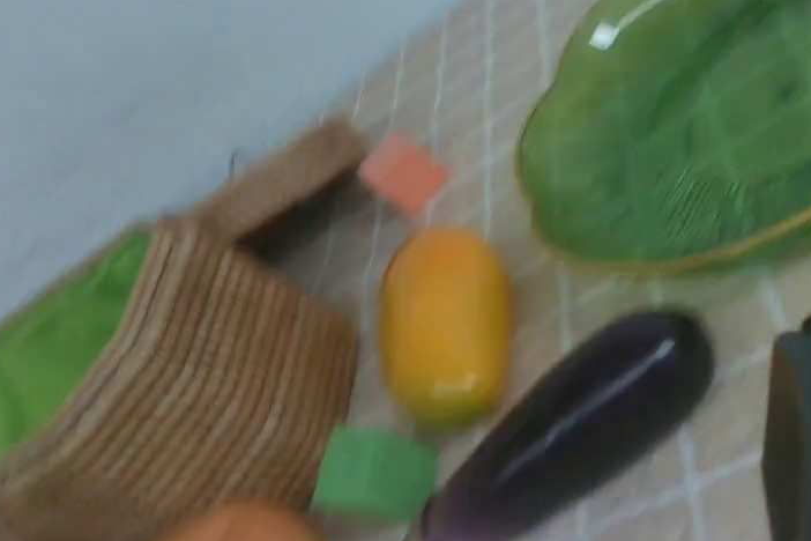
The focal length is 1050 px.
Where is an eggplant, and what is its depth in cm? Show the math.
Position in the image: (575, 415)
Edges: (525, 393), (603, 485)
Apparent size = √((603 − 525)² + (485 − 393)²) = 121 px
Physical size ≈ 4.2 cm
Depth = focal length × physical size / apparent size = 1050 × 4.2 / 121 = 36.4 cm
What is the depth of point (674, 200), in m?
0.444
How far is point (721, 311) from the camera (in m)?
0.397
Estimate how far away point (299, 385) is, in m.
0.507
